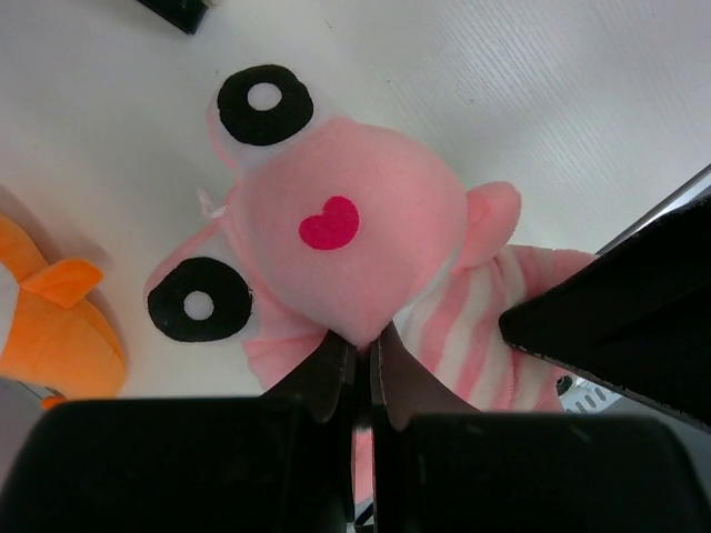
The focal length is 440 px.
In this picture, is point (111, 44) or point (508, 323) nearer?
point (508, 323)

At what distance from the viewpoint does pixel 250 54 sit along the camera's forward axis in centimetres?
30.4

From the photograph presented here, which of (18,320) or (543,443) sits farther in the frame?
(18,320)

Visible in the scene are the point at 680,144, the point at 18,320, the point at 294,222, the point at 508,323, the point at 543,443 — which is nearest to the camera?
the point at 543,443

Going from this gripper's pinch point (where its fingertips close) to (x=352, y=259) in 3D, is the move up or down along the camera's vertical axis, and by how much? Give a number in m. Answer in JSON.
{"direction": "up", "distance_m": 0.021}

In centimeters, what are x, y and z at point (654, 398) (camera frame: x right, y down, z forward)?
(8.3, 3.7, 12.2)

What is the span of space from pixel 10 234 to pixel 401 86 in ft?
0.94

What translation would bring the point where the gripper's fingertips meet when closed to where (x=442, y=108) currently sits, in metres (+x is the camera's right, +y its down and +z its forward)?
(0.060, -0.138, 0.175)

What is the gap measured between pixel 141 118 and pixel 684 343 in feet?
1.11

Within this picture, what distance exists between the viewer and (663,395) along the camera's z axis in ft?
0.39

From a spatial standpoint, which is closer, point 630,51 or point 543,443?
point 543,443

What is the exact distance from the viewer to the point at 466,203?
0.13m

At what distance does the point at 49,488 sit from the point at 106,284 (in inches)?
14.11

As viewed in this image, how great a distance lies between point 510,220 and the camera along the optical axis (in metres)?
0.15

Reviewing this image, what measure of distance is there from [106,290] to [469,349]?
305 mm

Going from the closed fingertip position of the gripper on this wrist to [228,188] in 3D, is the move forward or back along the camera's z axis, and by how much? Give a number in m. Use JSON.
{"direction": "forward", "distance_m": 0.178}

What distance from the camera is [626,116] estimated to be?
336mm

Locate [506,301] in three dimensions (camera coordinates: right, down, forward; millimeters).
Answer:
(53, 13, 158)

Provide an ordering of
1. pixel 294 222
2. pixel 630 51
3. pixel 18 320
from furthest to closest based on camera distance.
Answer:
pixel 630 51 → pixel 18 320 → pixel 294 222

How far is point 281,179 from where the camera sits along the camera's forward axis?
0.13 meters

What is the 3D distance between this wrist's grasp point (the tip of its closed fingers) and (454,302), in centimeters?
3.3

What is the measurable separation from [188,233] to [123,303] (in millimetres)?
80

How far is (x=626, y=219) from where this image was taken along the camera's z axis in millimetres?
360

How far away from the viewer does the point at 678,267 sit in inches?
5.01

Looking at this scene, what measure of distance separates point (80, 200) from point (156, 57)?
0.12 m

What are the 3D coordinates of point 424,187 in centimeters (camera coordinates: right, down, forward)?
(1.8, -2.3, 12.2)

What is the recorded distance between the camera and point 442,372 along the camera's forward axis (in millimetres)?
149
